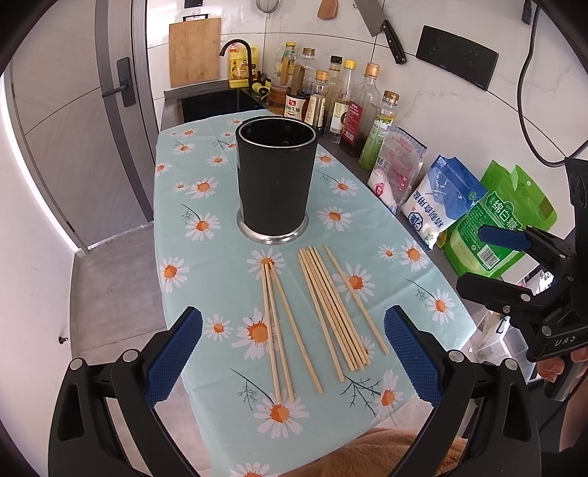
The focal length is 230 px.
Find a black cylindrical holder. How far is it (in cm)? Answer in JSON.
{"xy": [276, 148], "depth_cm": 23.1}
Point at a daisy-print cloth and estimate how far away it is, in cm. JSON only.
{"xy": [209, 267], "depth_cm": 31.3}
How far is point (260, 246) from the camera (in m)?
0.345
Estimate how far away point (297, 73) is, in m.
0.502
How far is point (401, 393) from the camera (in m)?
0.225
